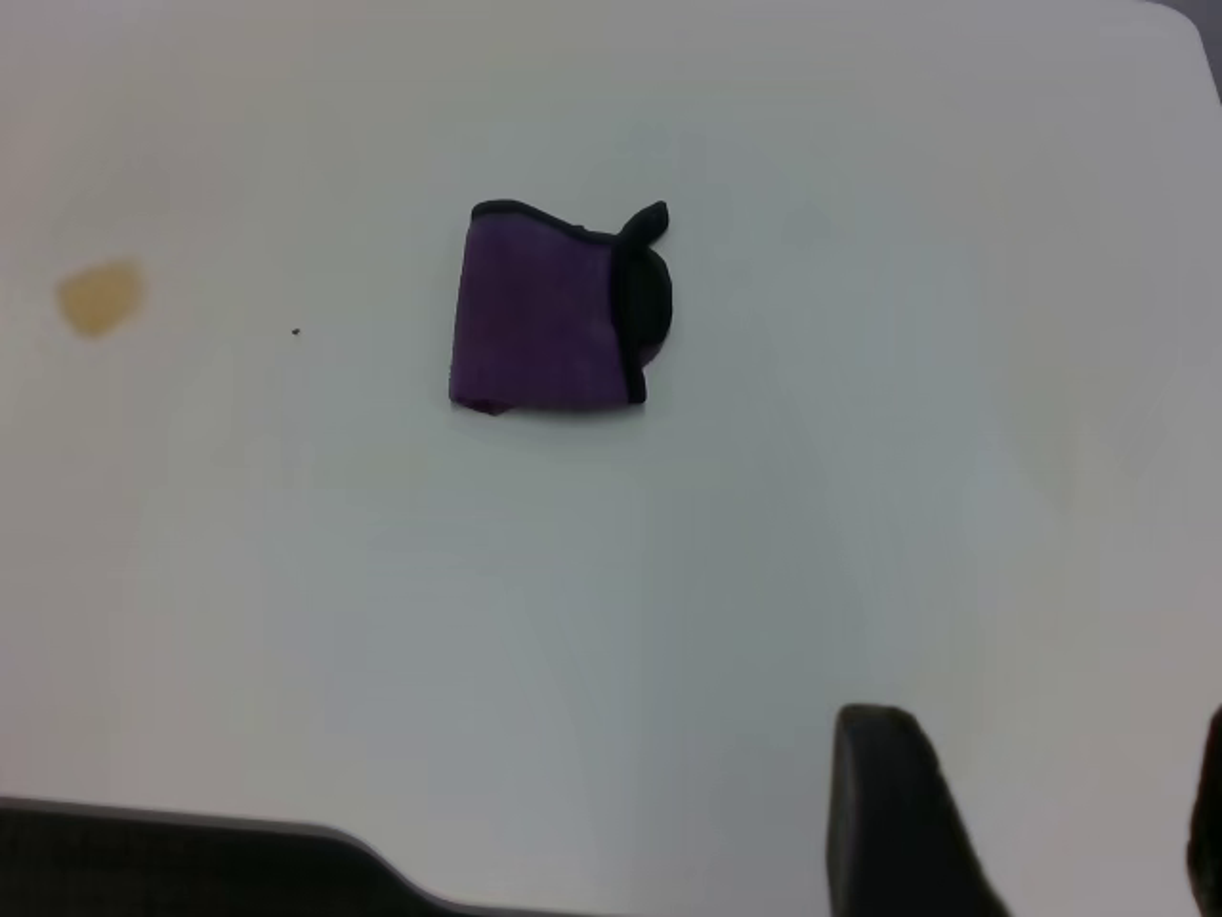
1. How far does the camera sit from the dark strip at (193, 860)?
45.4 cm.
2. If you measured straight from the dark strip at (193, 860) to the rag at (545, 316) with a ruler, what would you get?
28.9 cm.
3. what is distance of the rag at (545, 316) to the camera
57.6 cm.
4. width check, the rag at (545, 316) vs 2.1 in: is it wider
Yep.
